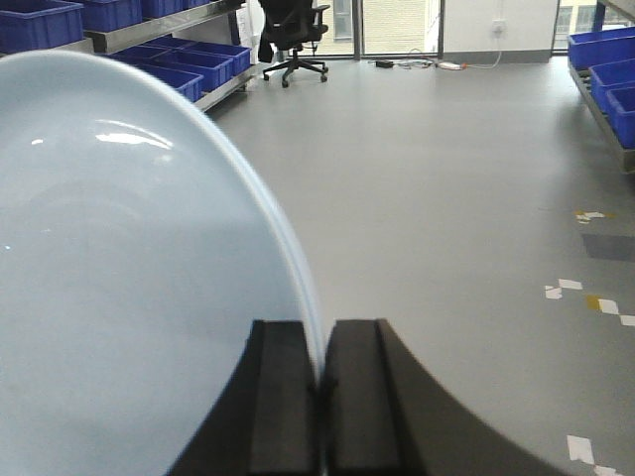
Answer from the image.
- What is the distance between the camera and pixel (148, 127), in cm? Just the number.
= 15.1
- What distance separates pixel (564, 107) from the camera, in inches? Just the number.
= 125.6
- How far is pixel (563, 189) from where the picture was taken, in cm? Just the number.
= 220.6
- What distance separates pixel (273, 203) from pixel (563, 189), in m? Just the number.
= 2.353
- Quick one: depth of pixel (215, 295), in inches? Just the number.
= 5.8
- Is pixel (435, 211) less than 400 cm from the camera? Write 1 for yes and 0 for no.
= 1
